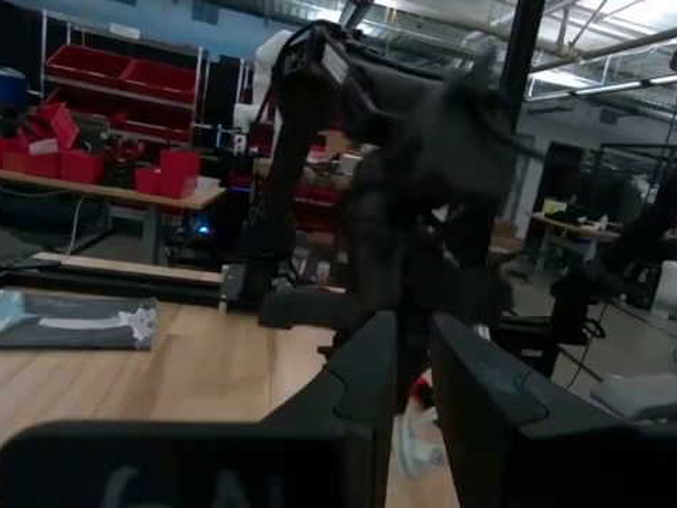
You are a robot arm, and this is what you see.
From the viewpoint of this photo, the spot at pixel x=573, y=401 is 6.3 centimeters away.
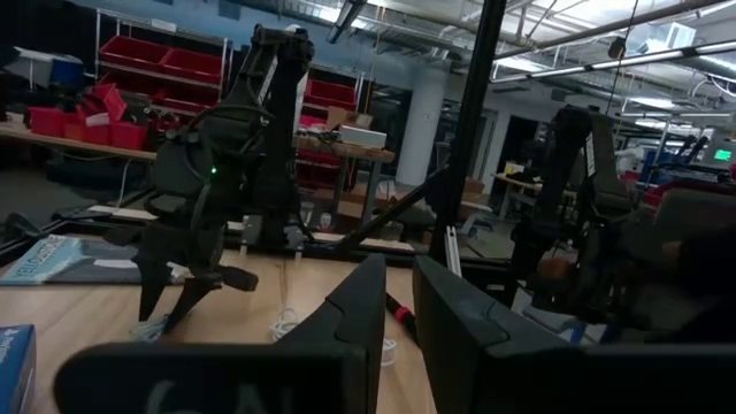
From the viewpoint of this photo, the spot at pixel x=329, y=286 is 69.7 centimeters away.
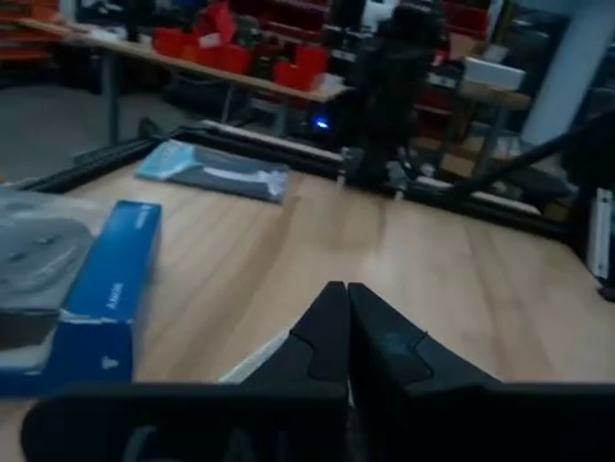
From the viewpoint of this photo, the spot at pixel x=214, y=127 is 91.4 centimeters away.
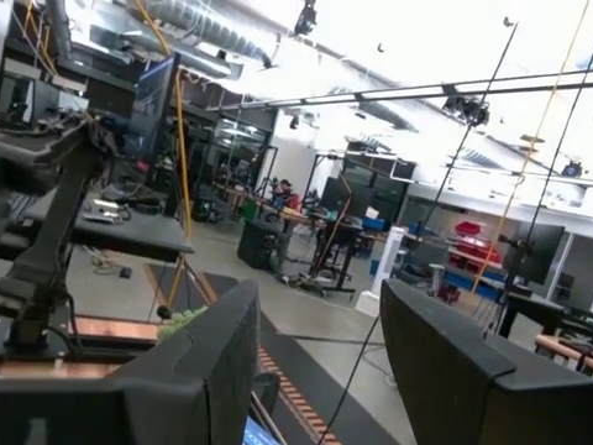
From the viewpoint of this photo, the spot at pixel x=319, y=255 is 478.0 centimeters away.
